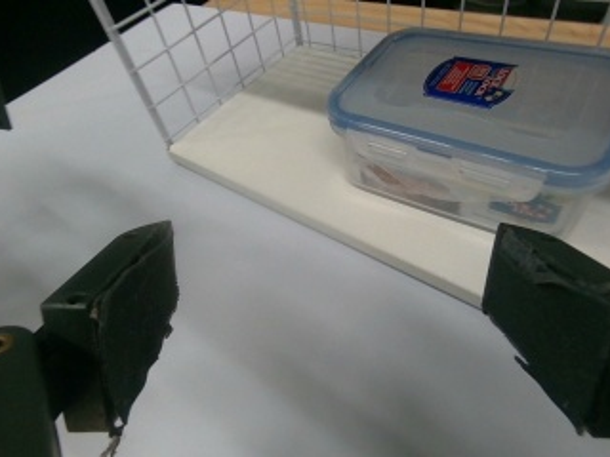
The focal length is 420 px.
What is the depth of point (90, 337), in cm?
6.3
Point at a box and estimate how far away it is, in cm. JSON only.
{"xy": [490, 122], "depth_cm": 17.0}
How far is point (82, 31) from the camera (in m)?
0.525
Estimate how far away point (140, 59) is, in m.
0.434
